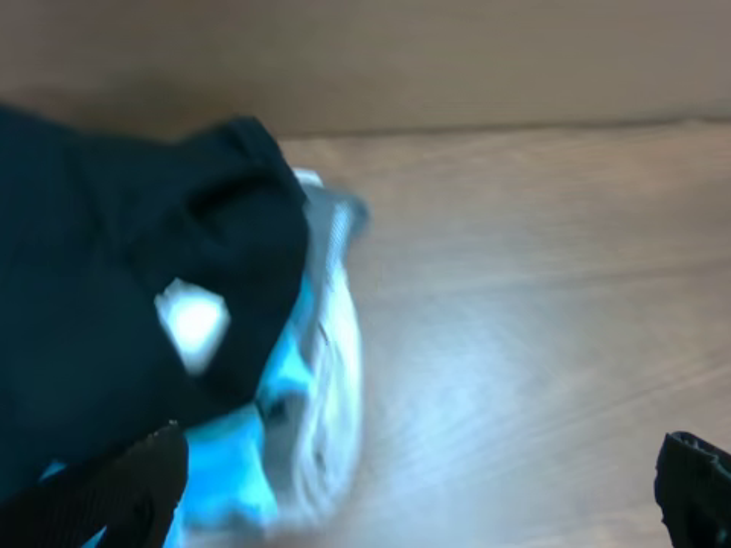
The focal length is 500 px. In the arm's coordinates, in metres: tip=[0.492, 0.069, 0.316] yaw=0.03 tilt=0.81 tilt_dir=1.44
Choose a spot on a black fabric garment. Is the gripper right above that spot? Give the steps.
Black fabric garment: at (82, 218)
Going straight down, the gripper lands at: (356, 447)
Offset right in the picture ~ -0.124 m
Offset up in the picture ~ 0.086 m
Picture right, in the arm's axes = (cos(yaw), sin(yaw)) = (cos(0.03), sin(0.03)) = (1.000, 0.030)
Picture up, in the arm's axes = (-sin(yaw), cos(yaw)) = (-0.030, 1.000)
Move = offset right * picture right + offset up * picture up = -0.124 * (1.000, 0.030) + 0.086 * (-0.030, 1.000) = (-0.127, 0.082) m
Goal = tip + move = (0.492, 0.069) + (-0.127, 0.082) = (0.365, 0.151) m
Length of the move = sqrt((-0.127)**2 + 0.082**2) = 0.151 m
Lined up (within 0.02 m)? 0.151 >= 0.02, so no
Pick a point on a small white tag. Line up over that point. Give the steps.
Small white tag: at (195, 317)
Going straight down, the gripper lands at: (356, 447)
Offset right in the picture ~ -0.082 m
Offset up in the picture ~ 0.053 m
Picture right, in the arm's axes = (cos(yaw), sin(yaw)) = (cos(0.03), sin(0.03)) = (1.000, 0.030)
Picture up, in the arm's axes = (-sin(yaw), cos(yaw)) = (-0.030, 1.000)
Move = offset right * picture right + offset up * picture up = -0.082 * (1.000, 0.030) + 0.053 * (-0.030, 1.000) = (-0.084, 0.051) m
Goal = tip + move = (0.492, 0.069) + (-0.084, 0.051) = (0.408, 0.120) m
Length of the move = sqrt((-0.084)**2 + 0.051**2) = 0.098 m
Lined up before moving (within 0.02 m)? 0.098 >= 0.02, so no
